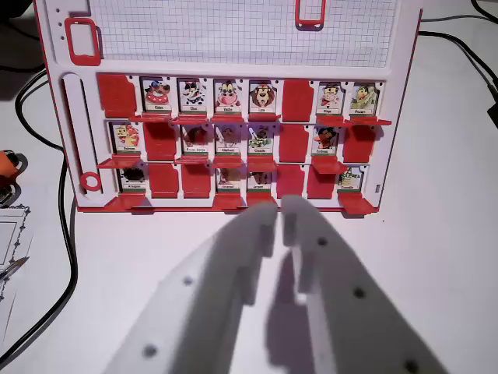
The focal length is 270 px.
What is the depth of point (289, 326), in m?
0.236
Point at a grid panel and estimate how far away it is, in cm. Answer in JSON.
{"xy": [233, 31], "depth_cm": 22.2}
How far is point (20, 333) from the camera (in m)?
0.227
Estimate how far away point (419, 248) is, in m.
0.279
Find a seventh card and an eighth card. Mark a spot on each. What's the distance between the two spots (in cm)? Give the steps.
Seventh card: at (331, 97), depth ≈ 24.9 cm
Eighth card: at (363, 97), depth ≈ 25.0 cm
Difference across the image ≈ 3.0 cm
Depth difference = 25.0 - 24.9 = 0.1 cm
Straight-line distance = sqrt(difference across the image^2 + depth difference^2) = sqrt(3.0^2 + 0.1^2) = 3.0 cm
